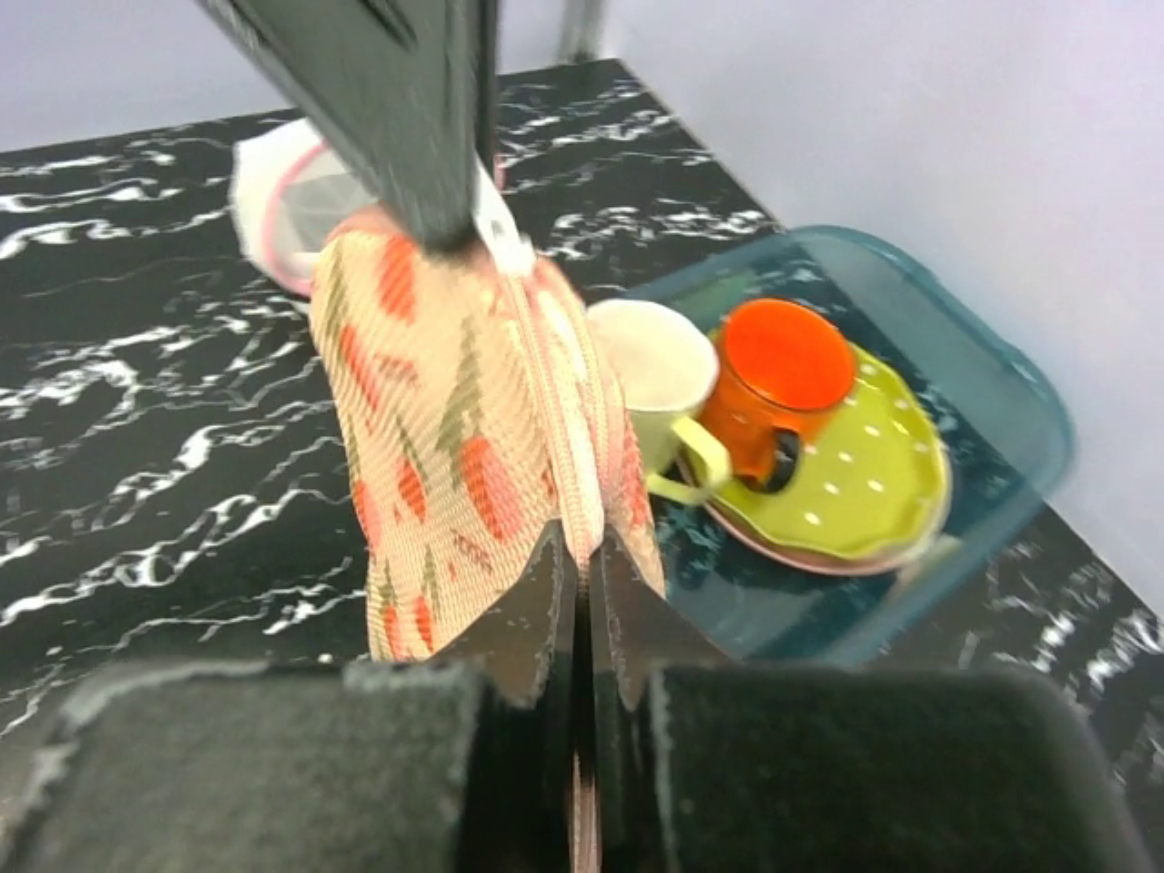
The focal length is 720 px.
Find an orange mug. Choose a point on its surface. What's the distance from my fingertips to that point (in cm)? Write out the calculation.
Where the fingertips would meet: at (580, 537), depth ~ 14.9 cm
Orange mug: at (786, 362), depth ~ 42.7 cm
Forward = object depth - fingertip depth = 42.7 - 14.9 = 27.8 cm
Right of the fingertips ~ 12.0 cm
Down from the fingertips ~ -6.8 cm
Straight-line distance = sqrt(forward**2 + right**2 + down**2) = sqrt(27.8**2 + 12.0**2 + (-6.8)**2) = 31.0 cm
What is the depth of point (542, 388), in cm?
13.3
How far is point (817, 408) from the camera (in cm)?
40.3
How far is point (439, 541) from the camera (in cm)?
19.4
